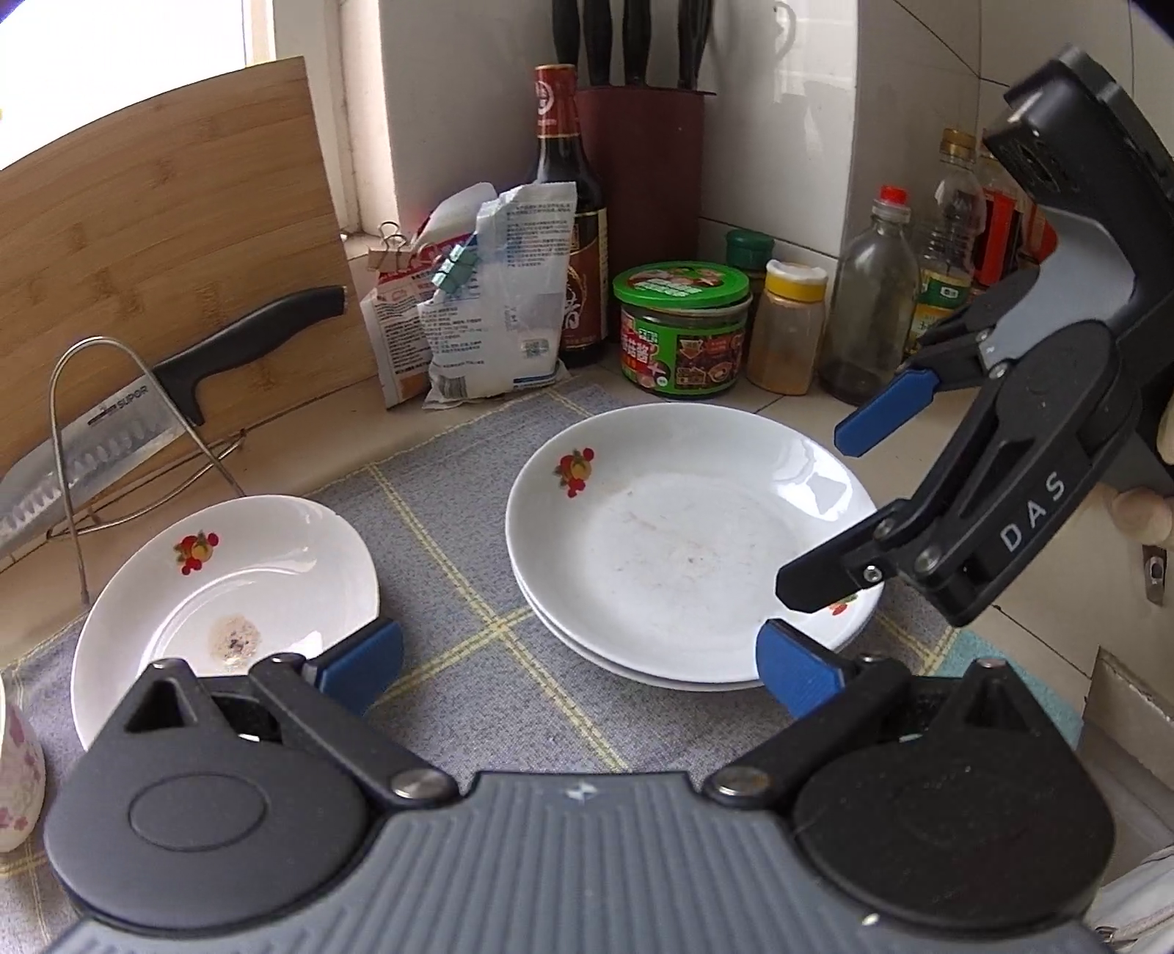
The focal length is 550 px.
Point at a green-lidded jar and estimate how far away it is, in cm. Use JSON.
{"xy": [682, 312], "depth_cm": 35.0}
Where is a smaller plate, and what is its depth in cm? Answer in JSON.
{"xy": [250, 577], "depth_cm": 25.6}
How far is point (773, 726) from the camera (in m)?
0.20
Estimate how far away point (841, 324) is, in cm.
36.8
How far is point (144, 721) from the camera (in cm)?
6.2
